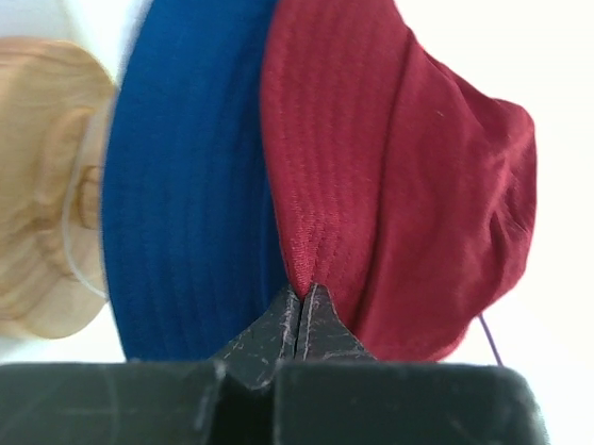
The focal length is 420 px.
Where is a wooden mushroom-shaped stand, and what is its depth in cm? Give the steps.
Location: (51, 93)
Opposite edges: (52, 40), (52, 338)
Apparent size = 338 - 40 = 298 px
True size ≈ 13.9 cm
Depth = focal length * true size / apparent size = 420 * 13.9 / 298 = 19.6 cm
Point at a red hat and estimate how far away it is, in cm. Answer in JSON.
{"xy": [401, 171], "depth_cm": 16.6}
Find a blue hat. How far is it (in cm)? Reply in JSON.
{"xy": [192, 249], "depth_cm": 13.9}
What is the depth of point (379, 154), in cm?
16.2
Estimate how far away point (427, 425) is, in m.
0.031
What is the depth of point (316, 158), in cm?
14.4
